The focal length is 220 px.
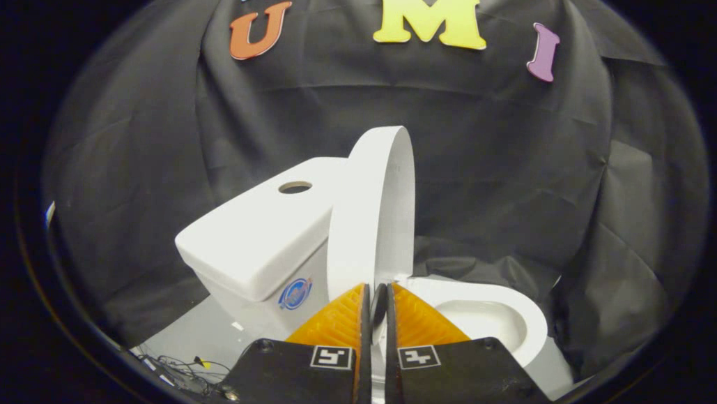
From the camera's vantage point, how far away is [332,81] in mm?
751

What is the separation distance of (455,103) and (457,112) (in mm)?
41

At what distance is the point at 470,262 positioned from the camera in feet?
3.369

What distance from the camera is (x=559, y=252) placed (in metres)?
0.767

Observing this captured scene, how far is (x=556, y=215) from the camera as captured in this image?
28.92 inches

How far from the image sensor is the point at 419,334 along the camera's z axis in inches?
3.38

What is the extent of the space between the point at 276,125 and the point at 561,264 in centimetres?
163.1

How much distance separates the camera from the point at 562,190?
2.228 ft

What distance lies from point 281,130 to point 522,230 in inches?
48.94

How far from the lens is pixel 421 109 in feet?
2.421

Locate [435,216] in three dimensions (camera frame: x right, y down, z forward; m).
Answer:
(0.345, 0.077, 0.974)

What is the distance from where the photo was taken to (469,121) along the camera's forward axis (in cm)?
71.0

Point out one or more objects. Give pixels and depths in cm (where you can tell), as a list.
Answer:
- toilet lid [374,215]
- open bowl [486,324]: 43.0 cm
- tank [256,243]: 19.4 cm
- round blue emblem [295,293]: 20.8 cm

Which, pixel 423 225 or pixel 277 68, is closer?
pixel 277 68

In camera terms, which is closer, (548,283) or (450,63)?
(450,63)

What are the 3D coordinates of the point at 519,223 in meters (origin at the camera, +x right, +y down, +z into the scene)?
(0.753, 0.123, 0.856)

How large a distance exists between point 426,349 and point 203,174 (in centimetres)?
122.1

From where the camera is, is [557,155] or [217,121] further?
[217,121]
